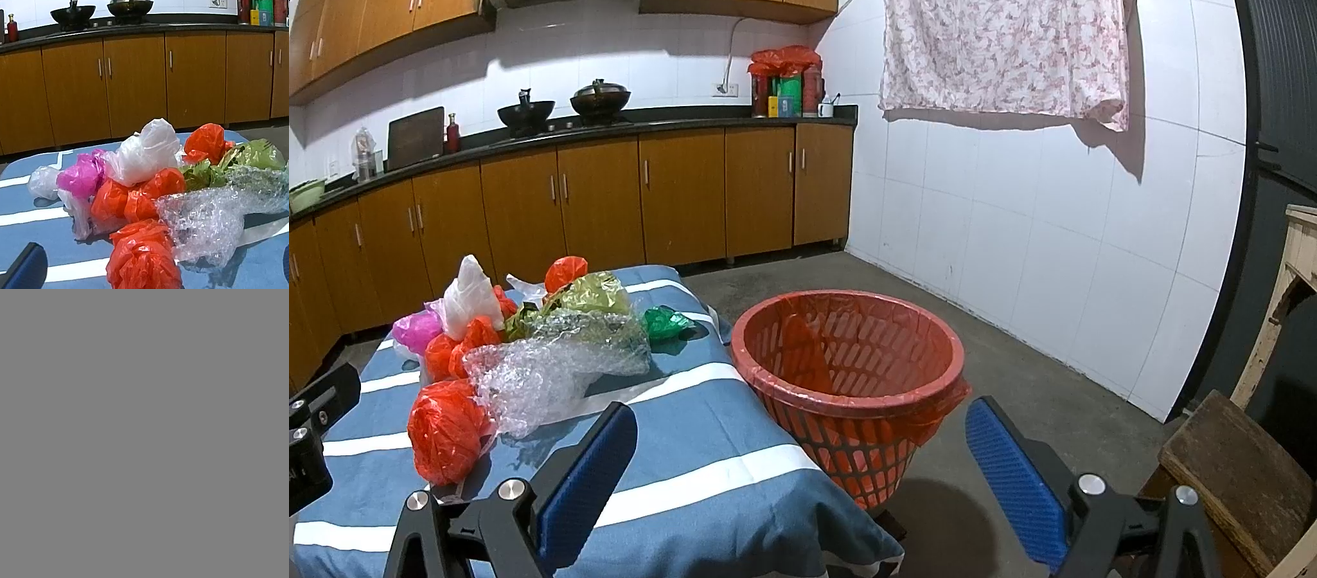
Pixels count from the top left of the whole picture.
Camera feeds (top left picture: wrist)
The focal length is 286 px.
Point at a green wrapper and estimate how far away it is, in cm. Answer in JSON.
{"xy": [243, 156], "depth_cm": 26.7}
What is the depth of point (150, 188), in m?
0.259
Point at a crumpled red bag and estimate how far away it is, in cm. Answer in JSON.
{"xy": [146, 272], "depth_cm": 20.5}
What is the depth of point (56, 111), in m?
1.686
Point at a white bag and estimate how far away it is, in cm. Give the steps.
Location: (143, 154)
Endpoints: (131, 136), (152, 177)
Span in the image = sqrt((152 - 131)^2 + (177 - 136)^2) = 46 px
Physical span: about 4.3 cm
Distance = focal length * physical span / span in the image = 286 * 4.3 / 46 = 26.7 cm
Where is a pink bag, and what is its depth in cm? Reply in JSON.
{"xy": [81, 177], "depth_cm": 32.3}
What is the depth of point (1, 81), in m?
1.501
